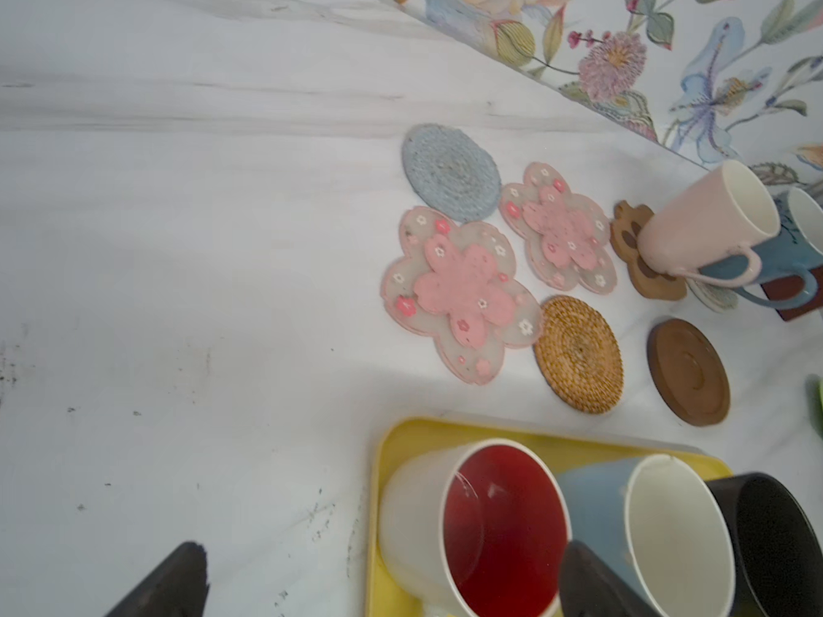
Q1. Estimate the distance from the fingertips to the grey coaster at (452, 172).
A1. Around 372 mm, I'd say.

